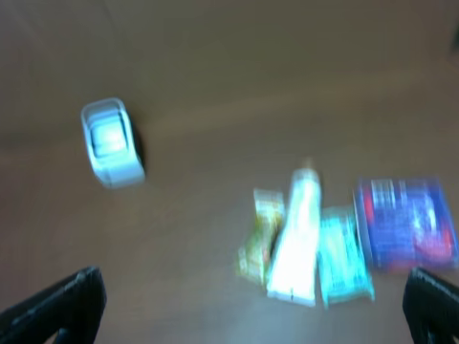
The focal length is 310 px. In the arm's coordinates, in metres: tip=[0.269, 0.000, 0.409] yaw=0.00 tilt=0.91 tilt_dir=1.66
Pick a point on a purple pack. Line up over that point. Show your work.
Purple pack: at (406, 230)
Where the gripper would land: (285, 320)
Gap right in the picture ≈ 0.185 m
Gap up in the picture ≈ 0.119 m
Picture right, in the arm's axes = (cos(yaw), sin(yaw)) = (cos(0.00), sin(0.00)) = (1.000, 0.000)
Picture up, in the arm's axes = (-sin(yaw), cos(yaw)) = (0.000, 1.000)
Move = gap right * picture right + gap up * picture up = 0.185 * (1.000, 0.000) + 0.119 * (0.000, 1.000) = (0.185, 0.119) m
New position = tip + move = (0.269, 0.000) + (0.185, 0.119) = (0.454, 0.119) m
Length of the move = sqrt(0.185^2 + 0.119^2) = 0.220 m
Lined up already (within 0.02 m)? 0.220 >= 0.02, so no
